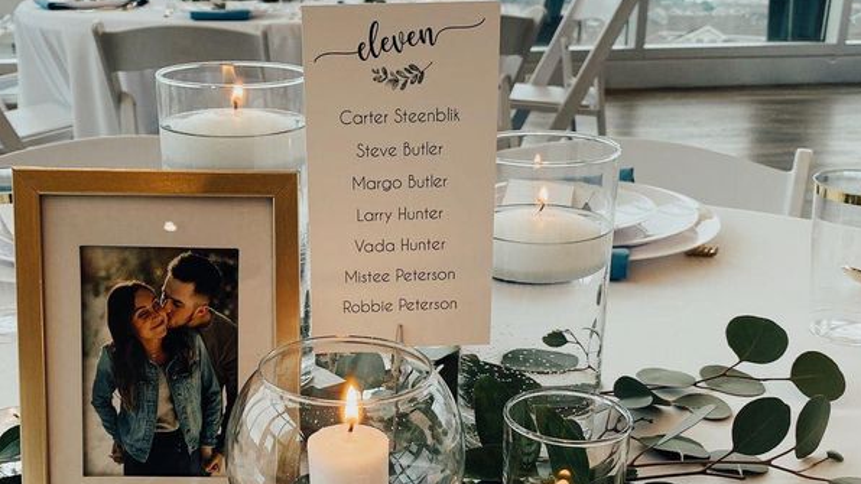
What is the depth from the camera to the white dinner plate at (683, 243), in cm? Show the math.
Opposite edges: (631, 249), (718, 240)
True span across the view ≈ 9.4 cm
Span in pixels = √((718 - 631)² + (249 - 240)²) = 87 px
Focal length ≈ 1080 px
Depth = focal length × true span / span in pixels = 1080 × 9.4 / 87 = 116.7 cm
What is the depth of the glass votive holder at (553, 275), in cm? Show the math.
Opposite edges: (560, 132), (542, 386)
True span across the view ≈ 16.9 cm
Span in pixels = √((560 - 542)² + (386 - 132)²) = 255 px
Depth = focal length × true span / span in pixels = 1080 × 16.9 / 255 = 71.6 cm
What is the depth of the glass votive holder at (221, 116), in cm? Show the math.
Opposite edges: (158, 116), (305, 116)
True span across the view ≈ 10.1 cm
Span in pixels = 305 - 158 = 147 px
Depth = focal length × true span / span in pixels = 1080 × 10.1 / 147 = 74.2 cm
